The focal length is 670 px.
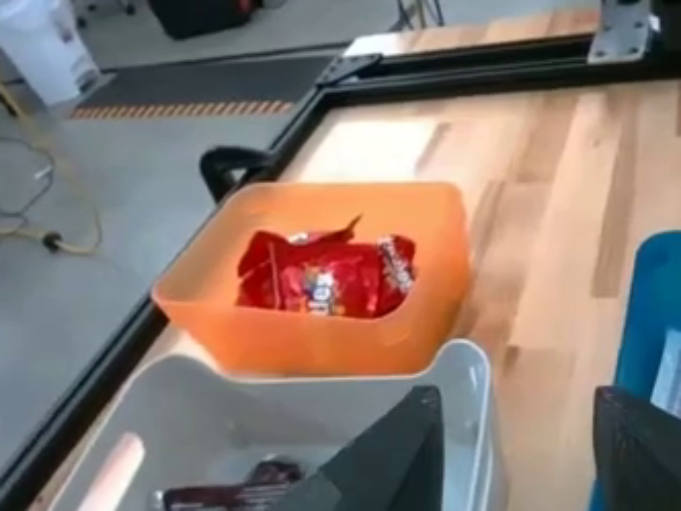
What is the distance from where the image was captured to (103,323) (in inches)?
88.40

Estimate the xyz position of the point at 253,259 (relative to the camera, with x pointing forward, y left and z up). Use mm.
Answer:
(476, 58, -4)

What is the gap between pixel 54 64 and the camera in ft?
12.844

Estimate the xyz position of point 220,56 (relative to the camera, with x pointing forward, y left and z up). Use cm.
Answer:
(390.6, 63.6, 108.9)

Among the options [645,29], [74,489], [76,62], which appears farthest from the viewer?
[76,62]

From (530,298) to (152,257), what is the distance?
85.37 inches

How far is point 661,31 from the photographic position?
1.844 ft

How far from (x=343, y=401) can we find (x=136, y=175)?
9.304 feet

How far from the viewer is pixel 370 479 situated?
71 mm

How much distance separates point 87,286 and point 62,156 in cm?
123.6

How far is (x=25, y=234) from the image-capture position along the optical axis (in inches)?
114.76

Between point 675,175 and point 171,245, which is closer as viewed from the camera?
point 675,175

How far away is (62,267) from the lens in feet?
8.567

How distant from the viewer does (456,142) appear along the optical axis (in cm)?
60.6

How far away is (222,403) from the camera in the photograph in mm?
384

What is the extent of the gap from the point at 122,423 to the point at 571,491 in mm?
228

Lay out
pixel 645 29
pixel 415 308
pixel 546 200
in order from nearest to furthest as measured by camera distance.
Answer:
pixel 415 308, pixel 546 200, pixel 645 29

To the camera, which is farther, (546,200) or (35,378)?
(35,378)

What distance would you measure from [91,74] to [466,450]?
4.181 meters

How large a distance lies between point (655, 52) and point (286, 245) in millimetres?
385

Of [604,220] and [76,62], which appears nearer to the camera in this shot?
[604,220]

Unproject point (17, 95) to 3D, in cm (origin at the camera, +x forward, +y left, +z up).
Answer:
(431.2, 184.6, 92.0)

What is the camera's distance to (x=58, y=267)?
2.622 meters
